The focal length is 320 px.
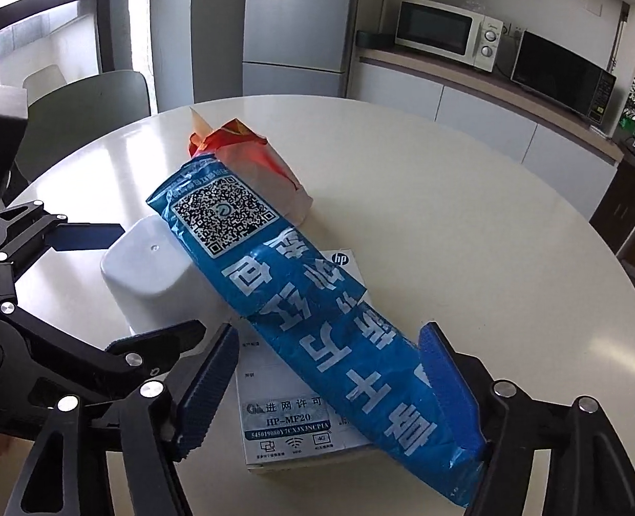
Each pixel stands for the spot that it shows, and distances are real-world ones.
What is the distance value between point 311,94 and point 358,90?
0.666ft

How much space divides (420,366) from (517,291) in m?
0.161

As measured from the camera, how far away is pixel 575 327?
0.195 meters

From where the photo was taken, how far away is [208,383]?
0.088 m

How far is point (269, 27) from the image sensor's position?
3.507 ft

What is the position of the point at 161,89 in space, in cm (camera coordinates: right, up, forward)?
(-86.7, 91.4, 139.5)

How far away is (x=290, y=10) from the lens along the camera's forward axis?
3.236 ft

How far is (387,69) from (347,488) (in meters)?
1.321

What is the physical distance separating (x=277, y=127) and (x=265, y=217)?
29.6 cm

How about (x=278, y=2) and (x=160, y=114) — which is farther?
(x=278, y=2)

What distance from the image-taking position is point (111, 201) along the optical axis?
0.270 metres

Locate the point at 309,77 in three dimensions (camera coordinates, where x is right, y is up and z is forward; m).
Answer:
(-0.041, 0.756, 1.170)

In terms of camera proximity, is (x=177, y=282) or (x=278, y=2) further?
(x=278, y=2)

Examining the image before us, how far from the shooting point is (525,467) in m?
0.045

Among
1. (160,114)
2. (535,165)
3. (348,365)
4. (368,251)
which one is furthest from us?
(535,165)

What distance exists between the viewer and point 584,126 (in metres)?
0.782

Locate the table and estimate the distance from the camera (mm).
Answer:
(510,258), 251 mm

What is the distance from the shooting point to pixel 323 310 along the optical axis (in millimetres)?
134
